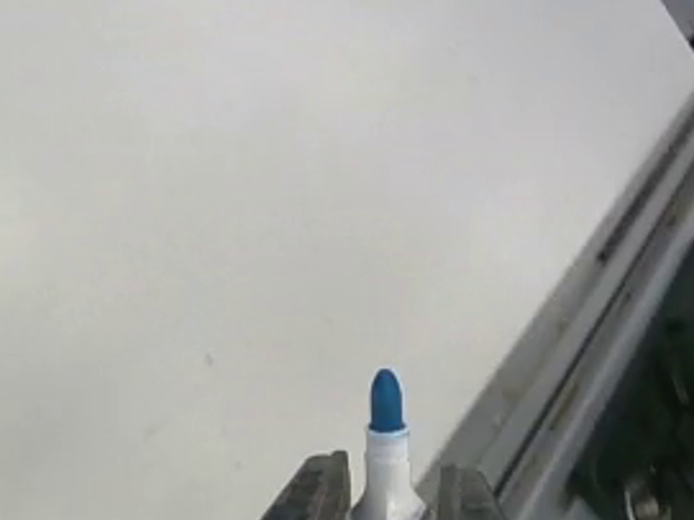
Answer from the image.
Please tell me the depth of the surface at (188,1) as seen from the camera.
35.1 cm
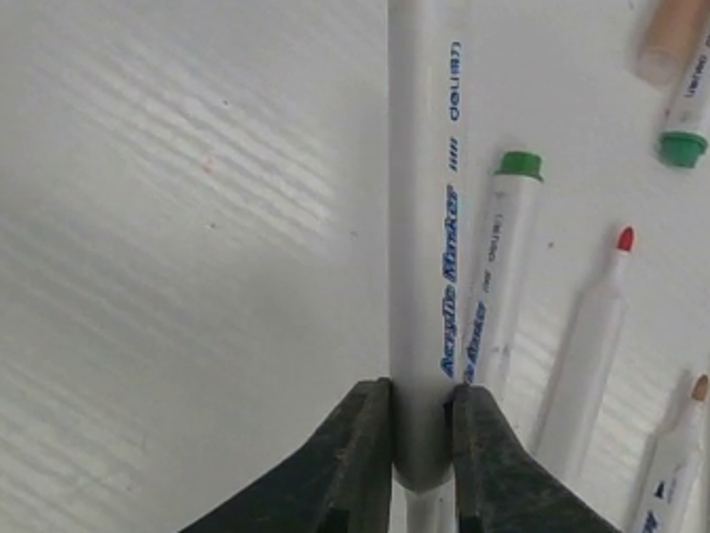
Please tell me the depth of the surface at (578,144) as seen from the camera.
22.0 cm
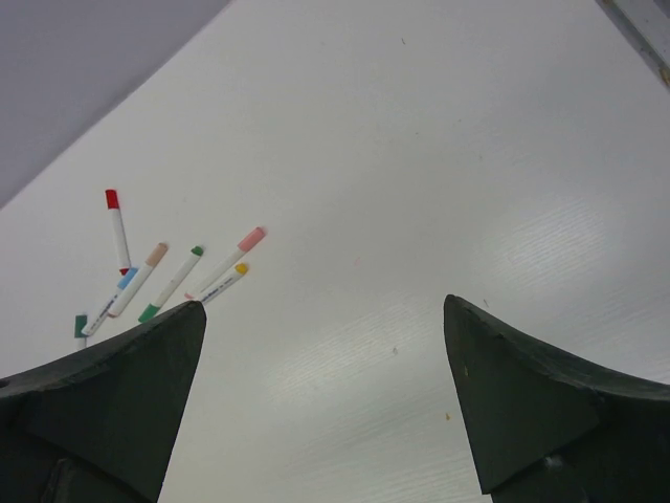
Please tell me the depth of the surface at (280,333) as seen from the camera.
42.7 cm
